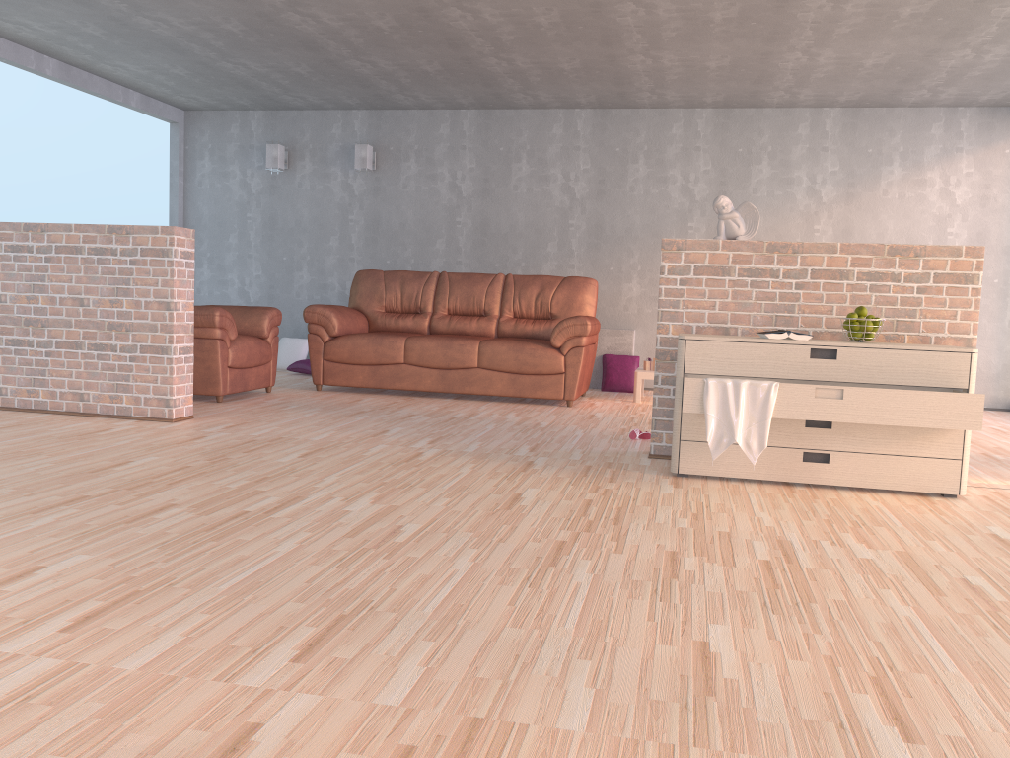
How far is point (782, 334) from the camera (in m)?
3.785
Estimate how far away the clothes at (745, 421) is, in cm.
350.9
